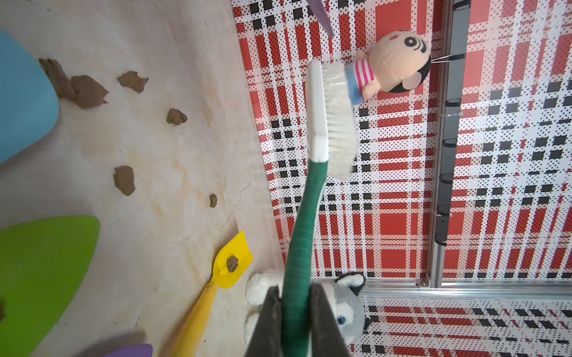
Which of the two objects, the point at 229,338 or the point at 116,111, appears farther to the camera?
the point at 229,338

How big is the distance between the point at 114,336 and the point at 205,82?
0.317 meters

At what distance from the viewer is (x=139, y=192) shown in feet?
0.747

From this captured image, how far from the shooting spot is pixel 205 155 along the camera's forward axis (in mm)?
343

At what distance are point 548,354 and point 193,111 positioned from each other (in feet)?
2.882

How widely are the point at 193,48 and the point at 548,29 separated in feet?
2.159

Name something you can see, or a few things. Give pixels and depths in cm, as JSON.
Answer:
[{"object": "brush", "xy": [304, 223], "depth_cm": 9.8}]

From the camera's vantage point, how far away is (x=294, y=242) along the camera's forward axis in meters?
0.093

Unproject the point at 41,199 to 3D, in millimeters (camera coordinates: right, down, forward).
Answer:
(-167, 14, 156)

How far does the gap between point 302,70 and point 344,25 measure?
129mm

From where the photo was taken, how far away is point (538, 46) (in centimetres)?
41.9

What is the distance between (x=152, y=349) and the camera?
0.208 meters

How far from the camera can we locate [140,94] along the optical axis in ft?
0.786

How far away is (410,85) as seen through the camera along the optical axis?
15.17 inches

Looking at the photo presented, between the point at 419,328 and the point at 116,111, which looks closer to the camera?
the point at 116,111

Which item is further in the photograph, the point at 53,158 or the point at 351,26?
the point at 351,26

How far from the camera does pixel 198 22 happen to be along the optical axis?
0.353 meters

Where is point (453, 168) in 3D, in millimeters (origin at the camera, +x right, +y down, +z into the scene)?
(395, -22, 505)
